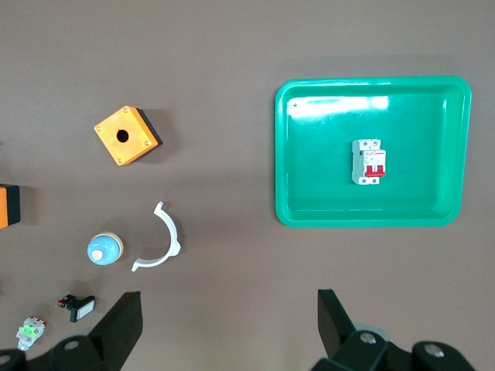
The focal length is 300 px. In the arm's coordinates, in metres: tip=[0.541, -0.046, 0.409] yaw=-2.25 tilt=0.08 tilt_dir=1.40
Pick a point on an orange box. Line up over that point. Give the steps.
Orange box: at (128, 134)
Spot straight below the gripper: (255, 184)
Error right in the picture ≈ -0.220 m
Error up in the picture ≈ 0.096 m
Picture right, in the arm's axes = (cos(yaw), sin(yaw)) = (cos(-2.25), sin(-2.25)) = (-0.628, -0.778)
Picture up, in the arm's axes = (-sin(yaw), cos(yaw)) = (0.778, -0.628)
Move = error right × picture right + error up × picture up = -0.220 × (-0.628, -0.778) + 0.096 × (0.778, -0.628) = (0.213, 0.111) m
Target = tip + move = (0.541, -0.046) + (0.213, 0.111) = (0.754, 0.065) m
Length of the move = √(0.213² + 0.111²) = 0.240 m
Lined up to begin with (within 0.02 m)? 0.240 ≥ 0.02, so no
